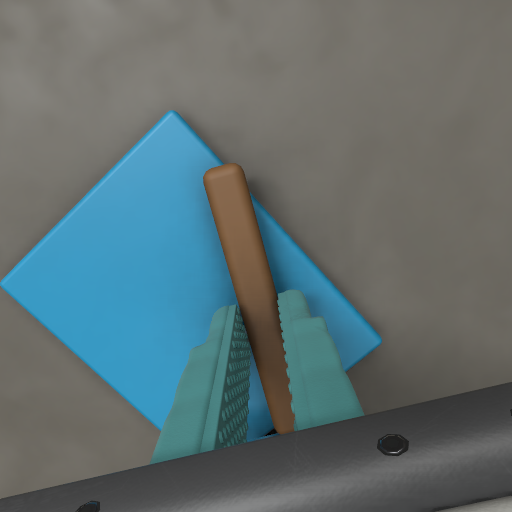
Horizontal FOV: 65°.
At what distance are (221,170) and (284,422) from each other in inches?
4.68

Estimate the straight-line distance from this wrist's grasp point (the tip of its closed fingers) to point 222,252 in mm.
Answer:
38

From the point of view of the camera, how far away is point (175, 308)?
196 mm

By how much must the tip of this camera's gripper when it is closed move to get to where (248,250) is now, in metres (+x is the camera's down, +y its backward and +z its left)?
(-0.033, 0.010, 0.007)

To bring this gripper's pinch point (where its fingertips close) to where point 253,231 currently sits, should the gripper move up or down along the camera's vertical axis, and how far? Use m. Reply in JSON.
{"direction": "up", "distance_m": 0.041}

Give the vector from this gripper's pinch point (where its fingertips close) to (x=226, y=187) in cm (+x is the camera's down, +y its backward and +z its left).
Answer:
(-5.9, 1.6, 1.6)

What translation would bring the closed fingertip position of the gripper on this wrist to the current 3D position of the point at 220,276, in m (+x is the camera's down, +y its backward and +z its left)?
(-0.020, -0.009, 0.020)

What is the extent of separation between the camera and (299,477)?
0.200 feet

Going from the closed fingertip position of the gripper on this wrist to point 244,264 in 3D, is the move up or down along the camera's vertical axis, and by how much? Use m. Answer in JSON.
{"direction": "up", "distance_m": 0.026}

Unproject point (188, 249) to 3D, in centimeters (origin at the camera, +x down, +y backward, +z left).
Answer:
(-0.3, -18.9, 3.2)

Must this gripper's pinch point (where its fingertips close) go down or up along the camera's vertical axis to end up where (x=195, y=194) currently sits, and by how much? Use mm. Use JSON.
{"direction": "up", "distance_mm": 58}

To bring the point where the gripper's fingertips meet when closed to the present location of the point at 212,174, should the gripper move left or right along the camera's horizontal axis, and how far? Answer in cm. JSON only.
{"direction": "left", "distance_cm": 2.2}

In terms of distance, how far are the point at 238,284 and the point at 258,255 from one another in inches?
0.62

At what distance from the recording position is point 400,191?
0.190m

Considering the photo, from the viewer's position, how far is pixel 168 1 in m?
0.172

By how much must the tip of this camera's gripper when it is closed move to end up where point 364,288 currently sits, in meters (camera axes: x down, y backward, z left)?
(-0.014, -0.018, -0.051)

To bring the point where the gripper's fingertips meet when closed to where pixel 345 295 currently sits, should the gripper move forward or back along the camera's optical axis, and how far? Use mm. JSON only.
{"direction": "forward", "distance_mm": 19}

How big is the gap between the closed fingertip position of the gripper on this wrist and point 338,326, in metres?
0.040

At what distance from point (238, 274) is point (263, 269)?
0.036 ft

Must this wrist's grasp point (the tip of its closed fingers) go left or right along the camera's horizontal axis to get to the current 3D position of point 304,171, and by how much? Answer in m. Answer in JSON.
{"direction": "right", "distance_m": 0.019}
